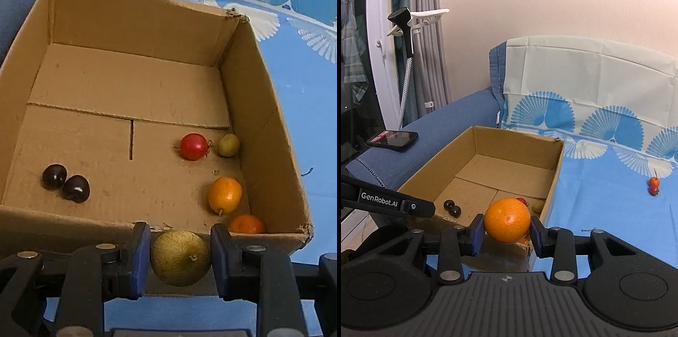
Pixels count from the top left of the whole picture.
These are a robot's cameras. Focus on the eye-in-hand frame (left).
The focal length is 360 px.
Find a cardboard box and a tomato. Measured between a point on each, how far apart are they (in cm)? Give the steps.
Cardboard box: at (116, 112), depth ≈ 43.7 cm
Tomato: at (194, 146), depth ≈ 40.7 cm
Offset across the image ≈ 10.4 cm
Depth offset = 43.7 - 40.7 = 3.0 cm
Straight-line distance = sqrt(offset across the image^2 + depth offset^2) = sqrt(10.4^2 + 3.0^2) = 10.8 cm
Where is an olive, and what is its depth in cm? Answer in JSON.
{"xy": [227, 144], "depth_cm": 42.2}
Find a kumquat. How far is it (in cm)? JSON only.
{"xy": [225, 195], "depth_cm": 35.9}
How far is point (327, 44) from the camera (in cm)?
72.4
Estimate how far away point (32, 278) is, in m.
0.084
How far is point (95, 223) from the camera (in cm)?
23.3
